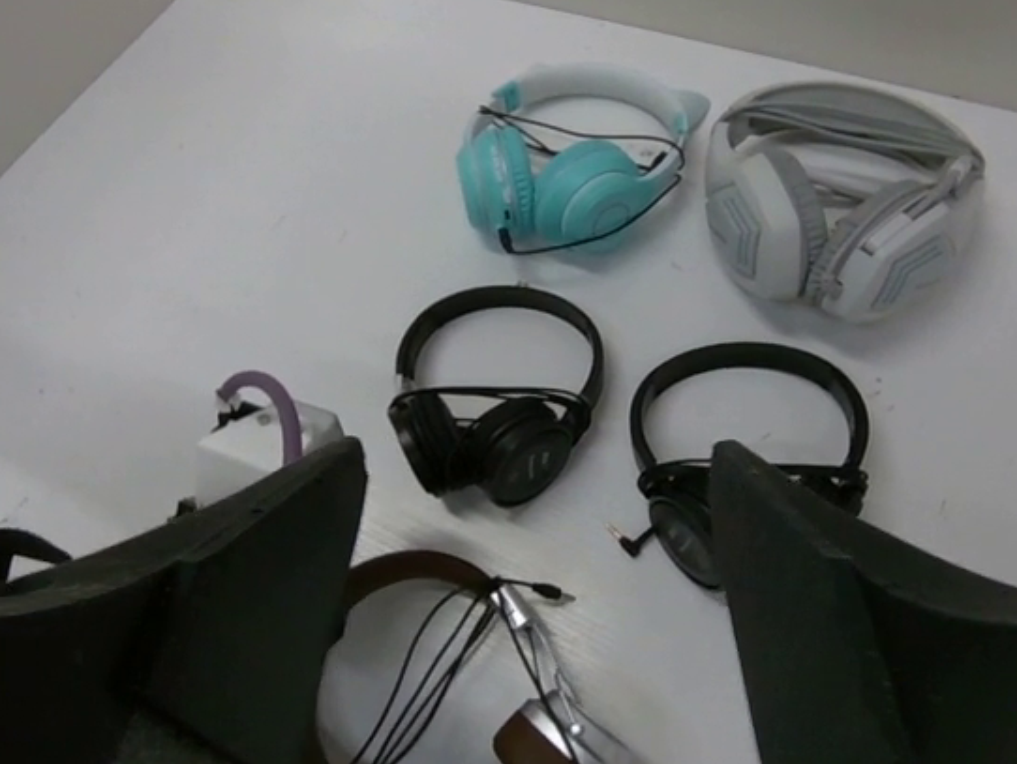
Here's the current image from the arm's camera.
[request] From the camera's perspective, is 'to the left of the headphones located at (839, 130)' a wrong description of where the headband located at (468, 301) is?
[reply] no
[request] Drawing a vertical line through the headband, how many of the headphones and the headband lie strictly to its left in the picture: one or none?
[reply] none
